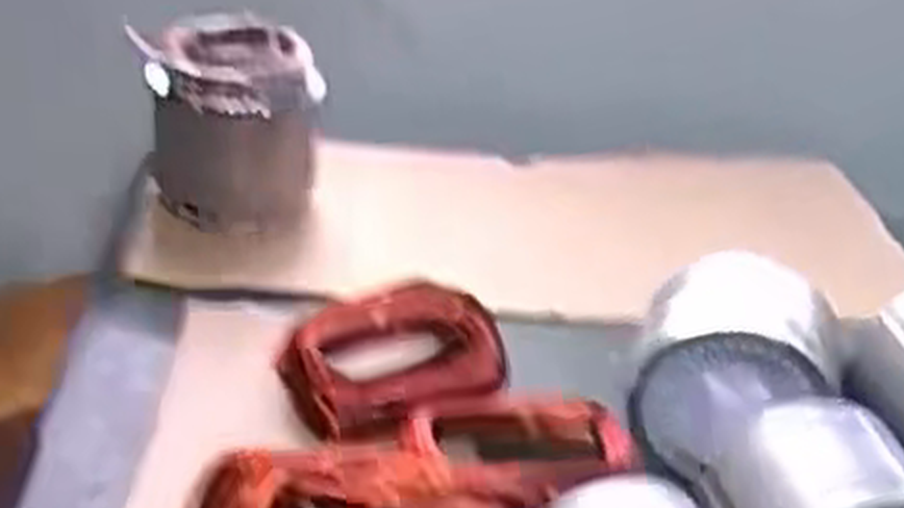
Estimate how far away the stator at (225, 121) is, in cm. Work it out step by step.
Edge pixels: (225, 13), (225, 230)
Physical size ≈ 19.7 cm
Apparent size = 230 - 13 = 217 px
Focal length ≈ 1450 px
Distance = focal length · physical size / apparent size = 1450 · 19.7 / 217 = 131.6 cm
